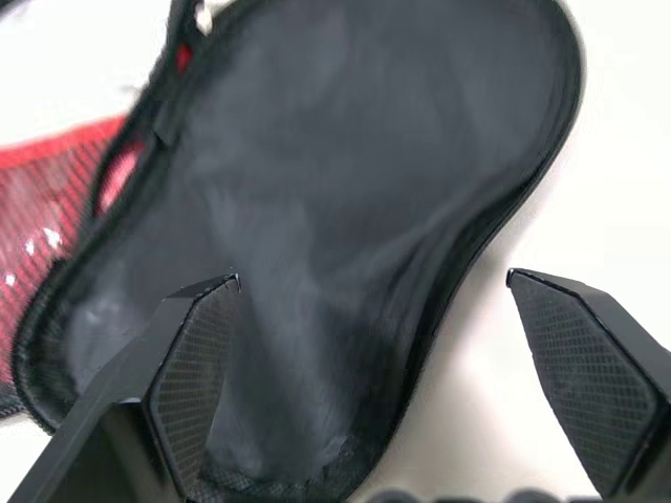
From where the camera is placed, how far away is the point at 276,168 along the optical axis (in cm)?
18.3

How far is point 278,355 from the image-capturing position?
14.4cm

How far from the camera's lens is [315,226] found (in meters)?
0.166

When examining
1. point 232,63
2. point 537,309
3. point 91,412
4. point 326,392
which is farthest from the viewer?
point 232,63

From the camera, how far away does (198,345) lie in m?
0.075

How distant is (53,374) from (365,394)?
0.121 metres

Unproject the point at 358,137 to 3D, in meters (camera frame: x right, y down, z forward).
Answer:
(0.012, -0.050, 0.180)

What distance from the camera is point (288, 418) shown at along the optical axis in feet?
0.442

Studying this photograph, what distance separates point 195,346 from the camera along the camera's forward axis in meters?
0.073

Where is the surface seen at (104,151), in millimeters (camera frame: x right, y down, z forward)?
(-112, -50, 203)

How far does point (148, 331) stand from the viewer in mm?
71

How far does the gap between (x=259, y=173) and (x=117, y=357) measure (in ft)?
0.425

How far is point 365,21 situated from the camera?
0.661ft

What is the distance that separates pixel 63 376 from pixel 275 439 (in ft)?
0.297

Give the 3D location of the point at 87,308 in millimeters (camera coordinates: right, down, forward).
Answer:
(-102, 24, 172)

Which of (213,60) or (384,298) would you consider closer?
(384,298)

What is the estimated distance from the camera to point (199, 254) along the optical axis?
0.579 ft

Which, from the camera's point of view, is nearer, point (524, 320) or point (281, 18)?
point (524, 320)

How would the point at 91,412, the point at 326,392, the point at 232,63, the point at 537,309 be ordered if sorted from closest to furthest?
the point at 91,412 < the point at 537,309 < the point at 326,392 < the point at 232,63

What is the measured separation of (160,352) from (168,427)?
1.1 centimetres

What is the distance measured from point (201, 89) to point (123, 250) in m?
0.089

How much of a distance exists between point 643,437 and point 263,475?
4.16 inches
